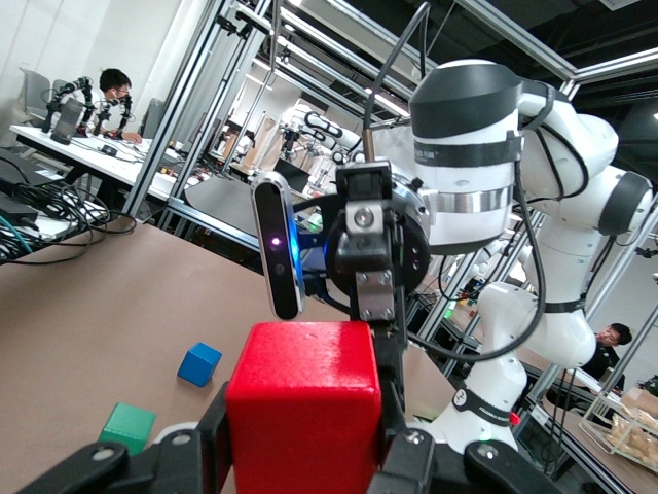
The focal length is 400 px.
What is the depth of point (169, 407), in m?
0.614
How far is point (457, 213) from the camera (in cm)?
33.6
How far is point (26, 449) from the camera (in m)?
0.443
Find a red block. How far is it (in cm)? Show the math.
Pixel: (302, 393)
Endpoints: (227, 408), (379, 408)
Span in the image = 379 - 227 = 152 px
True span ≈ 4.7 cm
Distance = focal length · true span / span in the image = 400 · 4.7 / 152 = 12.4 cm
